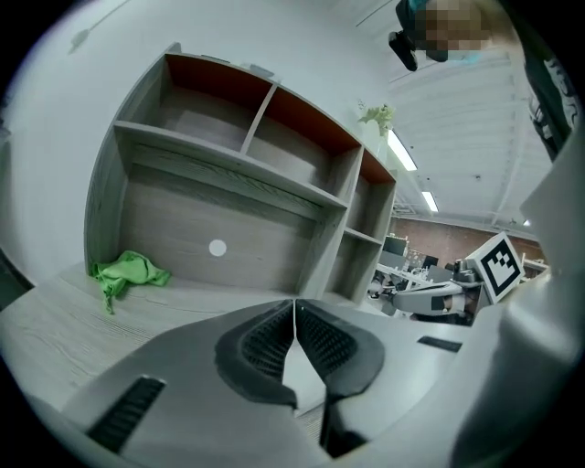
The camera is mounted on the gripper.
| estimated depth of point x=385, y=304 | 2.364 metres |
| estimated depth of point x=246, y=305 | 0.328 metres |
| estimated depth of point x=169, y=270 | 0.310 metres |
| estimated depth of point x=357, y=234 | 0.416 metres |
| estimated depth of point x=323, y=201 | 0.397 metres |
